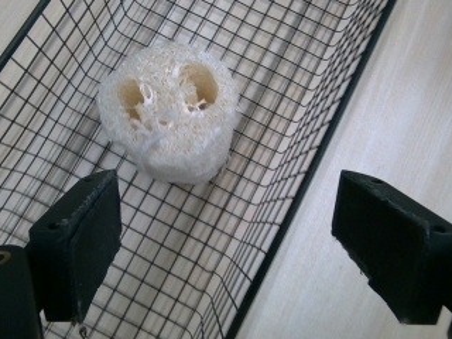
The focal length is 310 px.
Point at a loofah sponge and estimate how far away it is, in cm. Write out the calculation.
Pixel: (168, 95)
Edge pixels: (130, 155), (224, 65)
Size in pixels = sqrt((224 - 130)^2 + (155 - 65)^2) = 130 px
Physical size ≈ 5.8 cm
Distance from the camera = focal length * physical size / size in pixels = 310 * 5.8 / 130 = 13.8 cm
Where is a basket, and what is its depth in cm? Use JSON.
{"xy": [24, 143], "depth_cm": 20.8}
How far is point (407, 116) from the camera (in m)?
0.223
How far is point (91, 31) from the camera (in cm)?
22.1
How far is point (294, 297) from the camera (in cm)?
20.2
